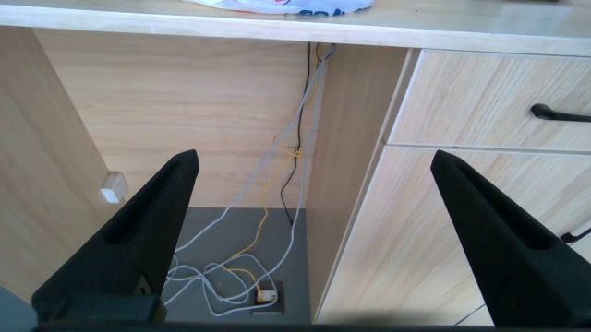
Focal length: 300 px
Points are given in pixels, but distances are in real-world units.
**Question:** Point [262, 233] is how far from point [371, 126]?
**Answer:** They're about 0.752 m apart.

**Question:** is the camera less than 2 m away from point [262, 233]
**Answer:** Yes

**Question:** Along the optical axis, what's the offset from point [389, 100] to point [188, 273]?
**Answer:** Around 0.635 m, I think.

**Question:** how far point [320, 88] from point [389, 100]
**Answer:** Close to 0.435 m.

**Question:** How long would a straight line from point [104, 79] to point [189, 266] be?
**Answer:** 0.599 m or so.

